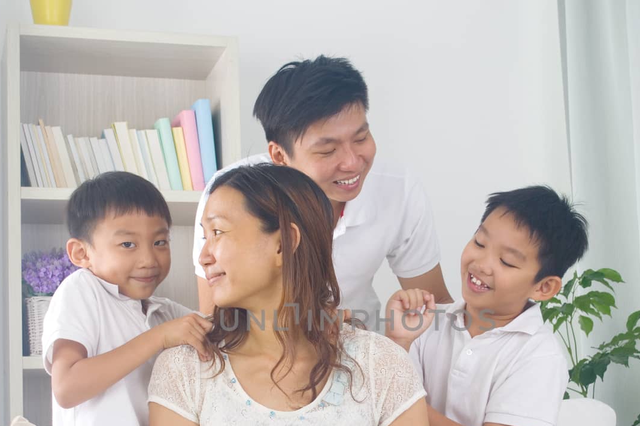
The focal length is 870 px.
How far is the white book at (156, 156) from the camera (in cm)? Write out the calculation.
Edges: (150, 129), (164, 191)
True size ~ 20.8 cm
Size in pixels = sqrt((164 - 150)**2 + (191 - 129)**2) = 64 px
Depth = focal length * true size / size in pixels = 870 * 20.8 / 64 = 282.8 cm
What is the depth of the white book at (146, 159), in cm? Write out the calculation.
Edges: (143, 129), (159, 189)
True size ~ 20.0 cm
Size in pixels = sqrt((159 - 143)**2 + (189 - 129)**2) = 62 px
Depth = focal length * true size / size in pixels = 870 * 20.0 / 62 = 280.6 cm
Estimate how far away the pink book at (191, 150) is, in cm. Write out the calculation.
Edges: (183, 110), (196, 190)
True size ~ 26.6 cm
Size in pixels = sqrt((196 - 183)**2 + (190 - 110)**2) = 81 px
Depth = focal length * true size / size in pixels = 870 * 26.6 / 81 = 285.7 cm
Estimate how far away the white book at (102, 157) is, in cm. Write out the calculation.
Edges: (96, 137), (107, 171)
True size ~ 11.6 cm
Size in pixels = sqrt((107 - 96)**2 + (171 - 137)**2) = 36 px
Depth = focal length * true size / size in pixels = 870 * 11.6 / 36 = 280.3 cm
